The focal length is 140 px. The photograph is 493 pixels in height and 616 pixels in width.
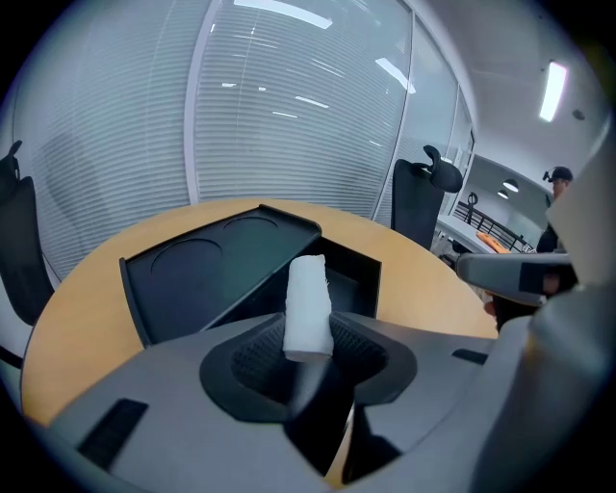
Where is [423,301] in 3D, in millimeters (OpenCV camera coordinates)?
(214, 107, 219)

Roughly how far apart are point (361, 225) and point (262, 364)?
0.478m

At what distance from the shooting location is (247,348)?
0.055 meters

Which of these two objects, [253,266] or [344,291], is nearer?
[253,266]

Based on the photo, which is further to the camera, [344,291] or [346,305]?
[344,291]

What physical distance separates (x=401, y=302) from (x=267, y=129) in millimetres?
665

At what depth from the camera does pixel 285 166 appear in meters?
0.568

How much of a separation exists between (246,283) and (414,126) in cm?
139.1

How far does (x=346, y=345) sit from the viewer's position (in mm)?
71

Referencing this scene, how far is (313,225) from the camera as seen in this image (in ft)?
0.742

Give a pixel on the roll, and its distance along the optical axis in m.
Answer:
[308,305], 0.098 m

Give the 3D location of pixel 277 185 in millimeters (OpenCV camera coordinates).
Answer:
(-134, -258, 599)

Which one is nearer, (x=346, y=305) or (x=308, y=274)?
(x=308, y=274)

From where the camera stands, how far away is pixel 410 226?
1.989 feet

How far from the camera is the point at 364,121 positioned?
0.598m

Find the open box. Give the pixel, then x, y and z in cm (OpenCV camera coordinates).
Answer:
[350,280], at (7.1, 6.1, 23.5)

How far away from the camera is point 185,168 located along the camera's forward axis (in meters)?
0.387

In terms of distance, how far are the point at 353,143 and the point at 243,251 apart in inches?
31.11

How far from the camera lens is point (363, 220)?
530 millimetres

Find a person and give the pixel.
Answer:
(556, 192)
